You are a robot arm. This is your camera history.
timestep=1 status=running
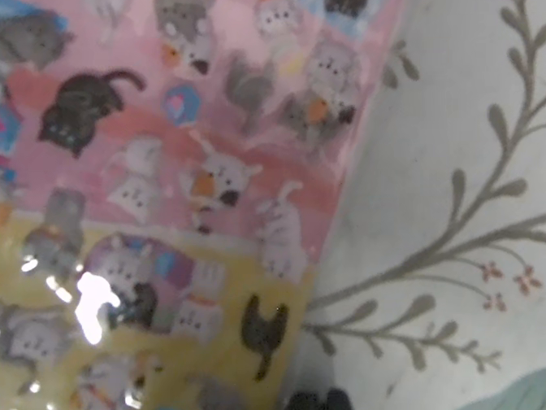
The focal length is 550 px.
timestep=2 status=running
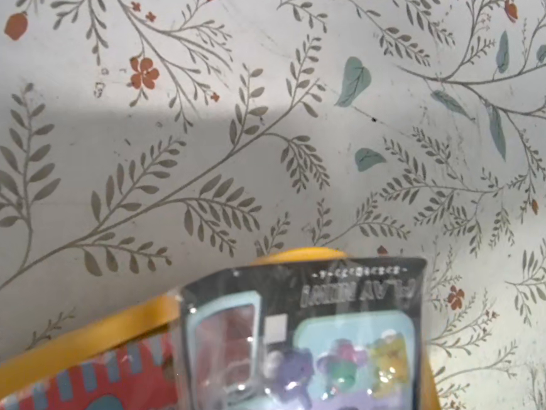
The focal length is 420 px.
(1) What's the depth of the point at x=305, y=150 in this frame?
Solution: about 8.3 in
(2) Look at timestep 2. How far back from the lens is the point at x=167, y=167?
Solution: about 6.6 in
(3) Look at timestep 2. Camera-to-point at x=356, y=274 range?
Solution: about 4.5 in
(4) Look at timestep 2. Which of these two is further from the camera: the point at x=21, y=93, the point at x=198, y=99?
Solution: the point at x=198, y=99
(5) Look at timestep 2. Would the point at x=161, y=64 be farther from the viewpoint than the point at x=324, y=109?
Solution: no
